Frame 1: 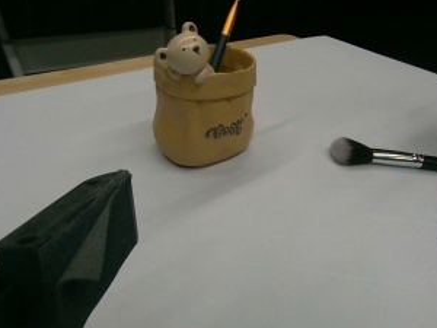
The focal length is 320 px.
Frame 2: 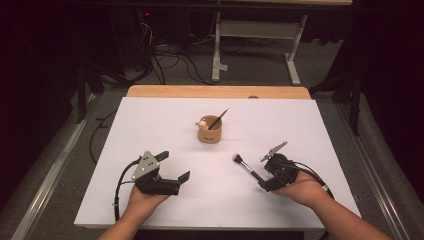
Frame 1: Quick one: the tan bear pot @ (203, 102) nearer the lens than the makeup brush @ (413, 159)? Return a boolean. True
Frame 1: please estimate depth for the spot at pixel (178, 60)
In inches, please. About 8.0 in.
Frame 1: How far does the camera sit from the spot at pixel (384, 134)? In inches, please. About 12.4 in.
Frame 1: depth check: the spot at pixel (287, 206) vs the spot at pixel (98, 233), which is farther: The spot at pixel (287, 206).
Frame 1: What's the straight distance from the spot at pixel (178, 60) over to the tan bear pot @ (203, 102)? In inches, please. About 1.4 in.
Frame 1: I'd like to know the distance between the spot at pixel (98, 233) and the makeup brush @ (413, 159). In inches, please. About 10.8 in.
